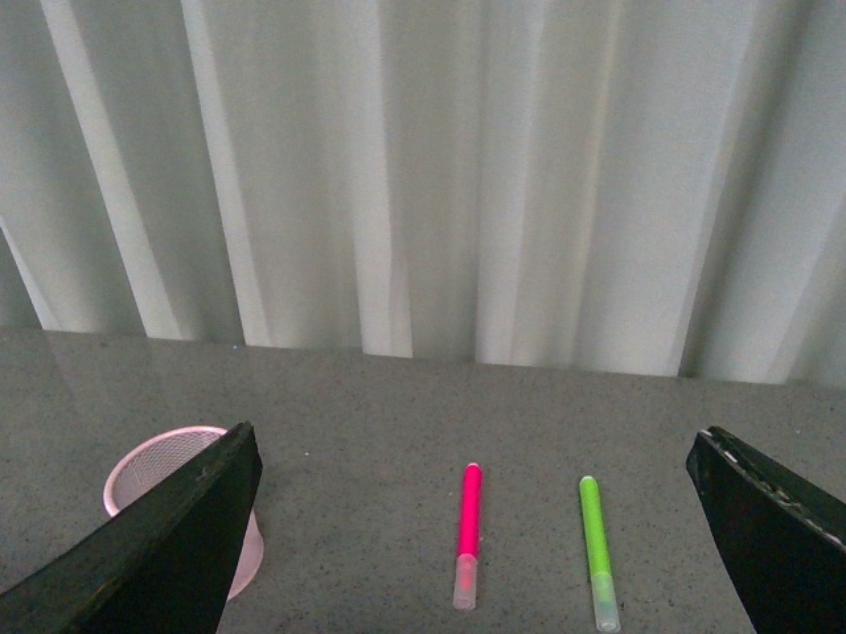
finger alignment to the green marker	11.4cm to the right, 27.5cm down
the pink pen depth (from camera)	43.8cm
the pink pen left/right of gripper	Right
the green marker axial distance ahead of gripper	13.0cm
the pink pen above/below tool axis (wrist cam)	27.6cm down
